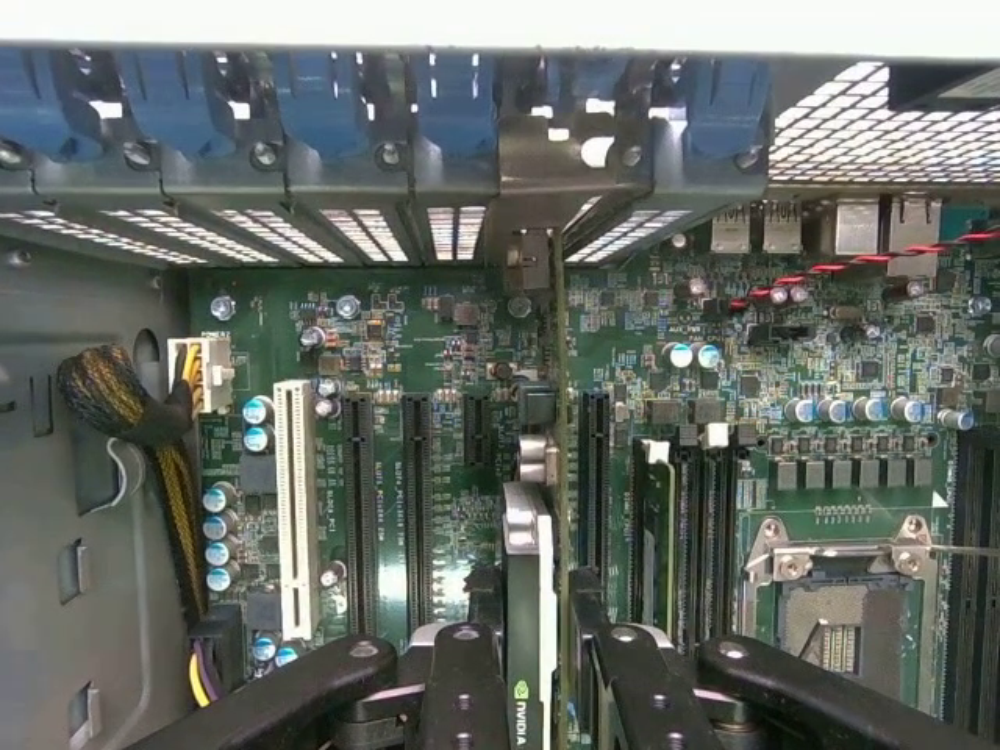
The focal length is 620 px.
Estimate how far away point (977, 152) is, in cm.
15.1
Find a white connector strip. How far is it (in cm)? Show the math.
Position in the image: (292, 394)
Edge pixels: (293, 380), (301, 638)
Span in pixels = sqrt((301 - 293)**2 + (638 - 380)**2) = 258 px
Actual span ~ 8.6 cm
Distance = focal length * actual span / span in pixels = 620 * 8.6 / 258 = 20.7 cm
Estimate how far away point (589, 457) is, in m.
0.217
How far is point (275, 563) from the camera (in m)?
0.214
